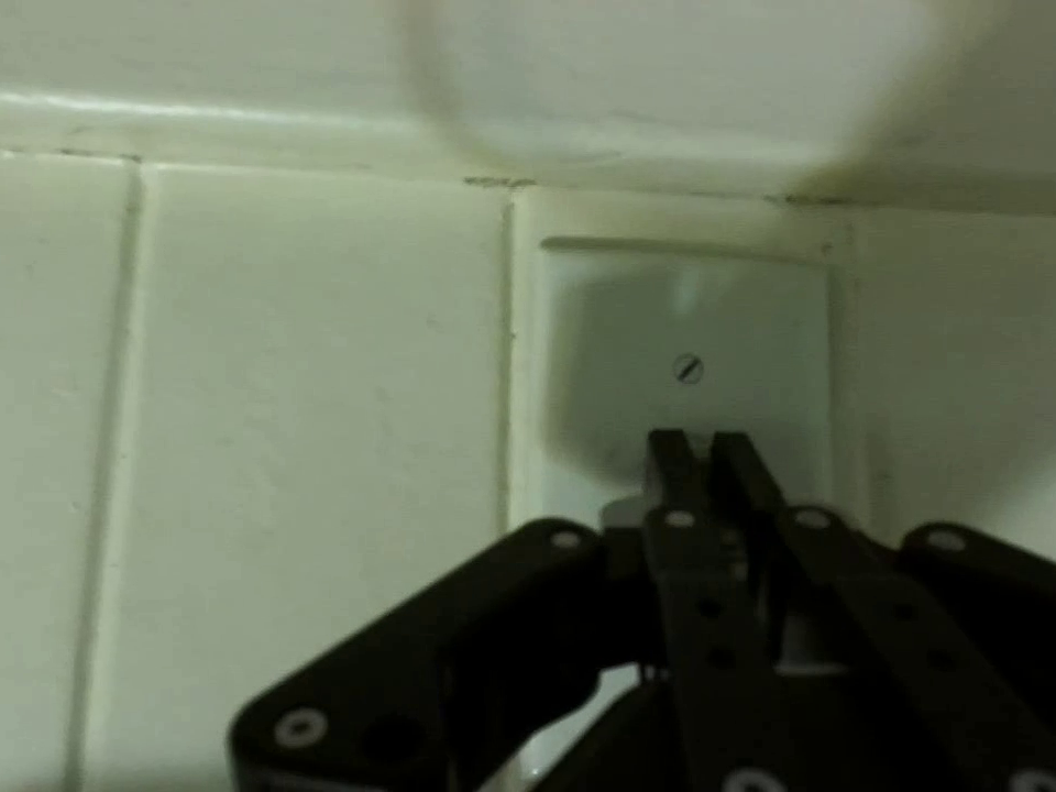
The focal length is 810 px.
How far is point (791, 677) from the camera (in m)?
0.095
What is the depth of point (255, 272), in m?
0.178
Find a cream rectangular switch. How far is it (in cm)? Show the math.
Pixel: (671, 339)
Edge pixels: (513, 380), (830, 388)
Apparent span = √((830 − 513)² + (388 − 380)²) = 317 px
Actual span ≈ 7.3 cm
Depth = focal length × actual span ÷ apparent span = 810 × 7.3 ÷ 317 = 18.7 cm
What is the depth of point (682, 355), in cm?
18.4
